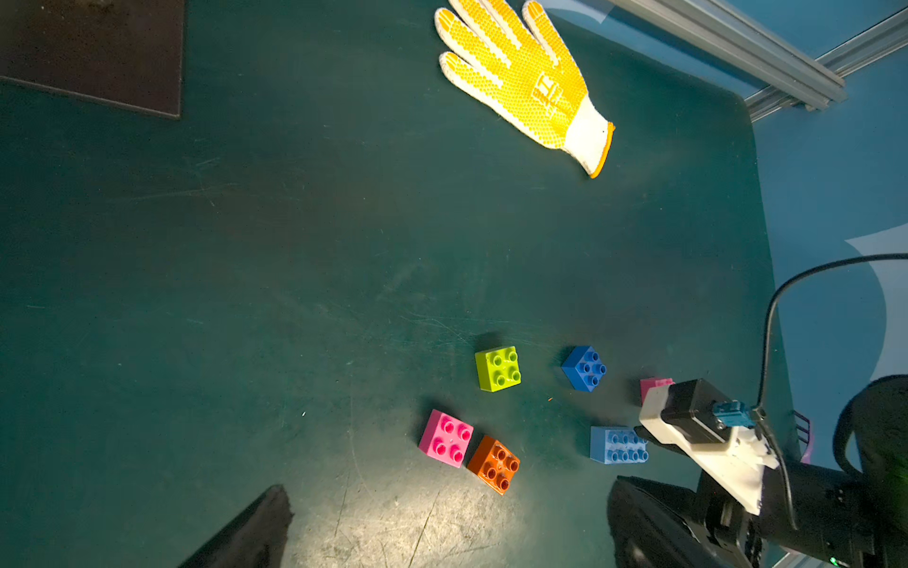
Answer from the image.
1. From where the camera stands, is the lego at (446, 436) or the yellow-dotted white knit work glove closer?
The lego.
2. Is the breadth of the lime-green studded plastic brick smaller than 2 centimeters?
No.
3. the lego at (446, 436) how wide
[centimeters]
3.6 centimeters.
